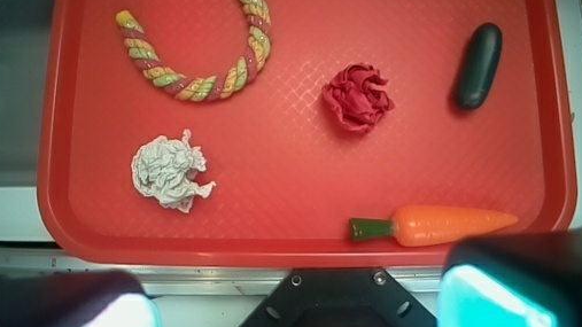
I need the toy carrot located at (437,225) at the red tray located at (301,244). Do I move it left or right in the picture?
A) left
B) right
A
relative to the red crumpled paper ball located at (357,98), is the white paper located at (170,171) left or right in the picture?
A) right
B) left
B
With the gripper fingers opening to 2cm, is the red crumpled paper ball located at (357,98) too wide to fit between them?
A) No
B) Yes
B
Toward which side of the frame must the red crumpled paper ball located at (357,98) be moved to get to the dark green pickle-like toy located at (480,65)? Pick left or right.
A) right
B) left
A
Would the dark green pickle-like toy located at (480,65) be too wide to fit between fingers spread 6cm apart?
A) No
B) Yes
A
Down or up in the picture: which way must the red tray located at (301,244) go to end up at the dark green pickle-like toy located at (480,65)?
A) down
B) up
B
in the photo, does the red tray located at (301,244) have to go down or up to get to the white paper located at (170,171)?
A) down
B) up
B
